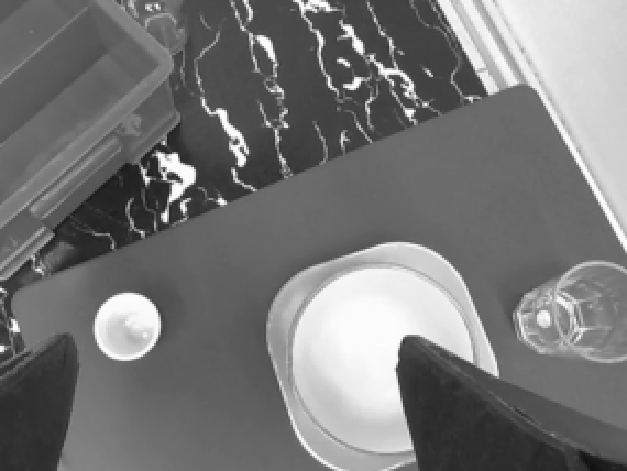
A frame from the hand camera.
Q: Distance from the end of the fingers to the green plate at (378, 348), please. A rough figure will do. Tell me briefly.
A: About 22cm straight-line.
